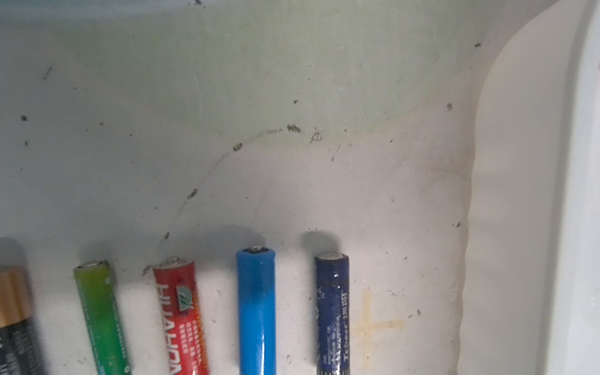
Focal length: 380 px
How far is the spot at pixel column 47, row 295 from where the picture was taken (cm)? 14.0 centimeters
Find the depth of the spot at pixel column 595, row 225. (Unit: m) 0.153 meters
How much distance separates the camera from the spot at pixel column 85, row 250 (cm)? 14.0 centimeters
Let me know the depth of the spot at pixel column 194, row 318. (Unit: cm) 13.4 centimeters
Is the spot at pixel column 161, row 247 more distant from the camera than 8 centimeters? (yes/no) yes
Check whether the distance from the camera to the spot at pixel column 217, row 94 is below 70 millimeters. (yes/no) no
